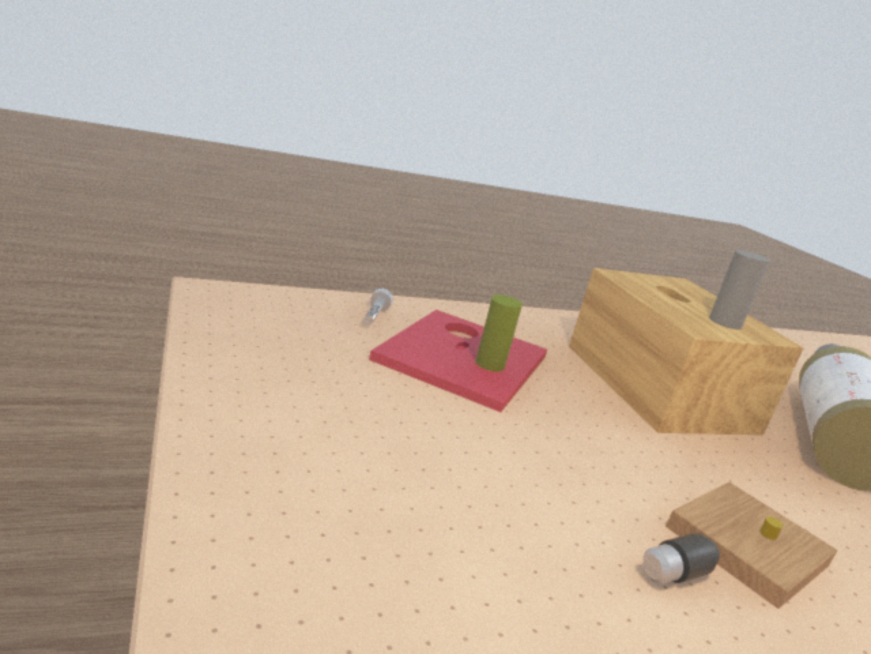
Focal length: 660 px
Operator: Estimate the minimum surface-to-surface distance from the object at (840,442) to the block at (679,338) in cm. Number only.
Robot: 2
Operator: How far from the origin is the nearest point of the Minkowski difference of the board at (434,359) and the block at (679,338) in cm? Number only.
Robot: 4
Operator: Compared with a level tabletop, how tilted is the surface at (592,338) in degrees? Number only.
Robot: 90
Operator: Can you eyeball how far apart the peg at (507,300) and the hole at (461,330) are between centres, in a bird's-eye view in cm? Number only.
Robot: 6
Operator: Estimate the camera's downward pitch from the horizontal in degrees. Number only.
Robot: 22
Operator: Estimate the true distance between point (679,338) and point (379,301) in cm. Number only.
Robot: 24
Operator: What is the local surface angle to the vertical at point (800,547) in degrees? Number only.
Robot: 90
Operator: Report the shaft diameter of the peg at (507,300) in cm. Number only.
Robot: 2
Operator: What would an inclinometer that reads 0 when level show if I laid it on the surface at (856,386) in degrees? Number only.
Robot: 23
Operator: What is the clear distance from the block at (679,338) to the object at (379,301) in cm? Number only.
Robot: 16
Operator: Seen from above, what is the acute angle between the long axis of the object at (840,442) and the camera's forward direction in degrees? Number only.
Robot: 19
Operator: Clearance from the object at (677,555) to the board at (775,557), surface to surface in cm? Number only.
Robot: 1
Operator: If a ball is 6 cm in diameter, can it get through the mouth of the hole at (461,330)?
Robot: Nope
